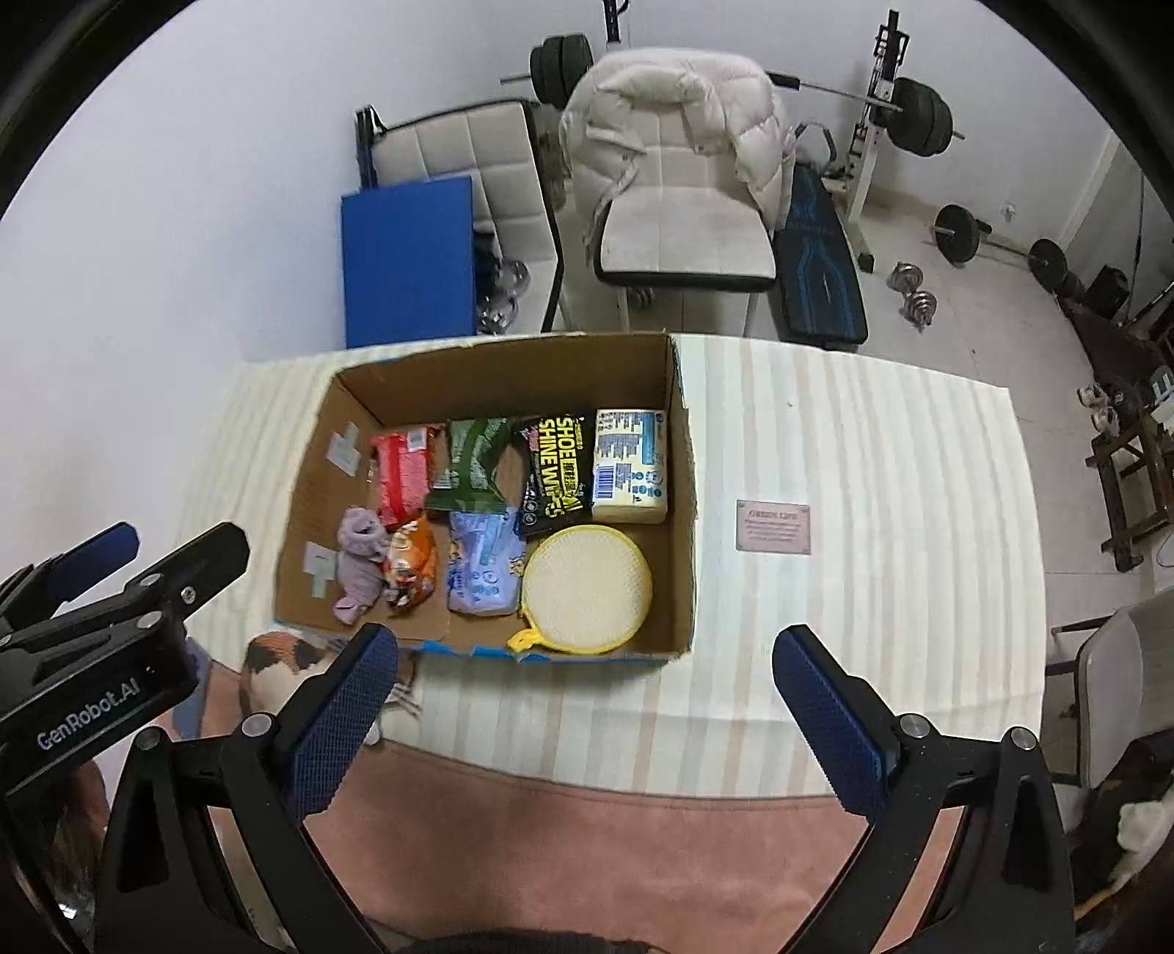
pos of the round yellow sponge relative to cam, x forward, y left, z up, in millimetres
(350, -4, -70)

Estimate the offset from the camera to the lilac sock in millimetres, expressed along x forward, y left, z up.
(348, 188, -50)

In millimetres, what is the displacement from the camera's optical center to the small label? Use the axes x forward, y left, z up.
(374, -169, -24)

